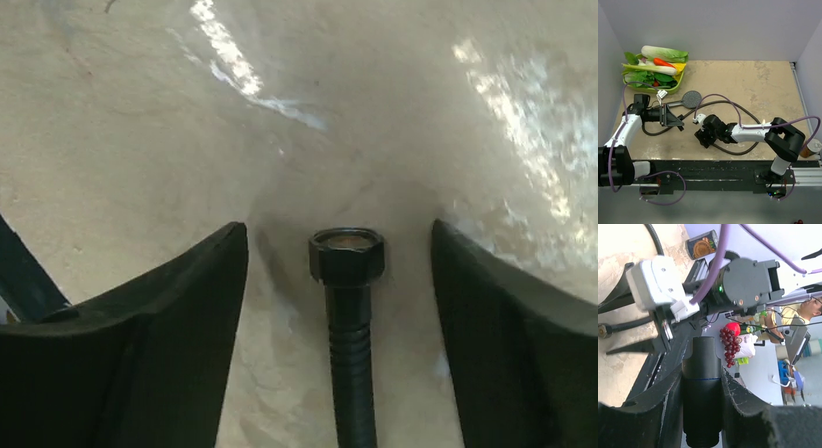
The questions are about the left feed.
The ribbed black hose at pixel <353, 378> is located 4.8 cm from the end effector's fingertips.
